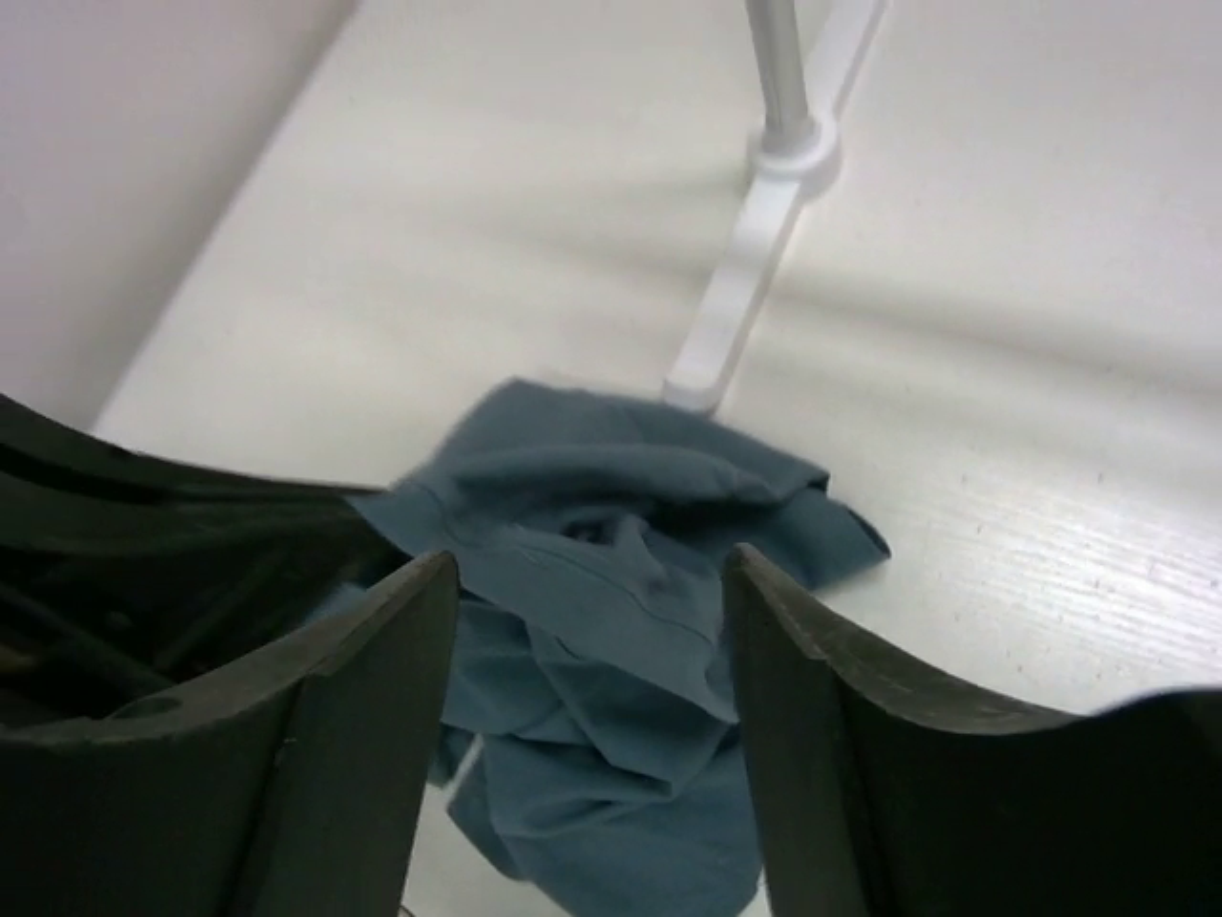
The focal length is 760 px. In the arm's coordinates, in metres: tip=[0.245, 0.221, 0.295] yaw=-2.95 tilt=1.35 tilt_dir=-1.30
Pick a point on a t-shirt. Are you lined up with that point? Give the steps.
T-shirt: pixel (611, 650)
Going straight down, the gripper lands at: (799, 726)
Error right in the picture: about -0.043 m
Error up in the picture: about 0.011 m
Picture right, in the arm's axes = (cos(yaw), sin(yaw)) = (cos(-2.95), sin(-2.95)) = (-0.982, -0.190)
Picture up, in the arm's axes = (-sin(yaw), cos(yaw)) = (0.190, -0.982)
Move = error right * picture right + error up * picture up = -0.043 * (-0.982, -0.190) + 0.011 * (0.190, -0.982) = (0.044, -0.003) m
Target = tip + move = (0.245, 0.221) + (0.044, -0.003) = (0.289, 0.218) m
Length of the move = sqrt(0.044^2 + (-0.003)^2) = 0.044 m
Lined up (within 0.02 m)? 0.044 >= 0.02, so no
